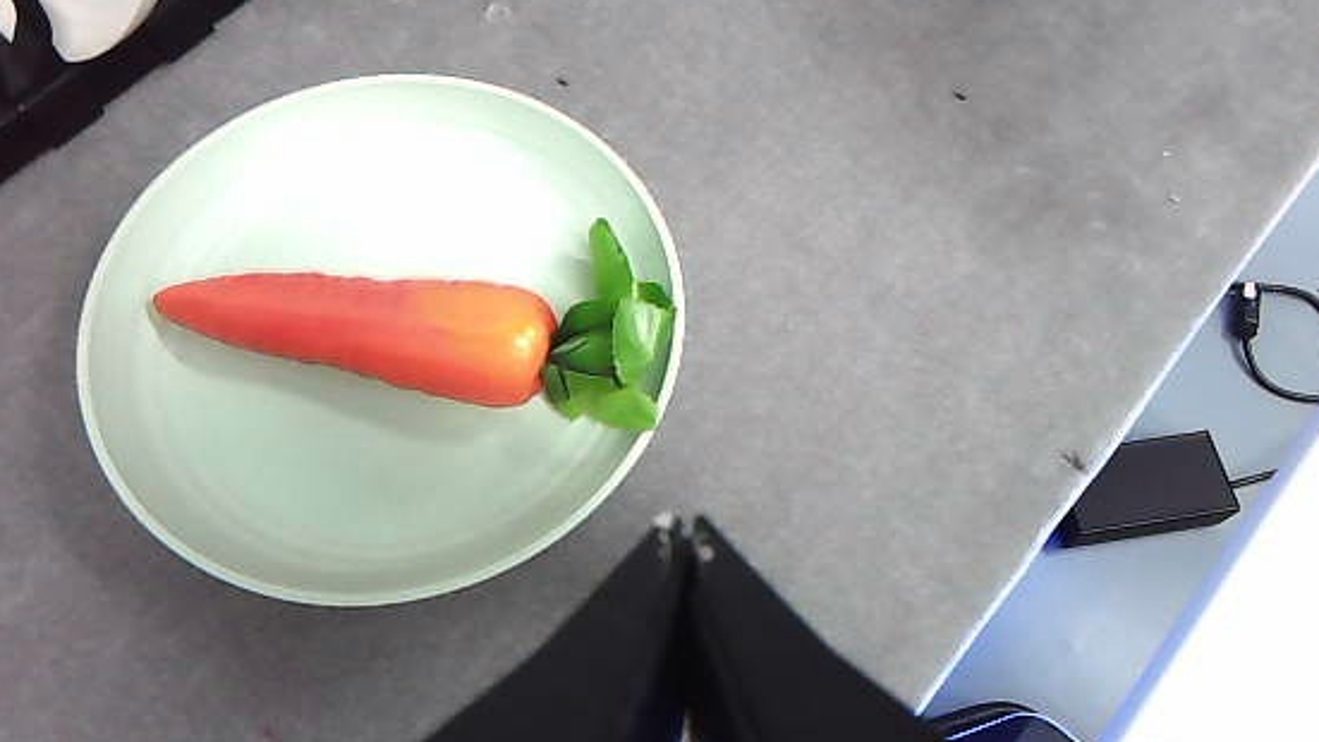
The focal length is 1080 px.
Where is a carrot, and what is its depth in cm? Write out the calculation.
Position in the image: (444, 338)
Endpoints: (173, 286), (548, 354)
Size in the image = √((548 - 173)² + (354 - 286)²) = 381 px
True size ≈ 13.2 cm
Distance = focal length × true size / size in the image = 1080 × 13.2 / 381 = 37.4 cm
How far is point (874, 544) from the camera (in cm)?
37.0
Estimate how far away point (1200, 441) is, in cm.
124.0
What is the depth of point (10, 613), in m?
0.348
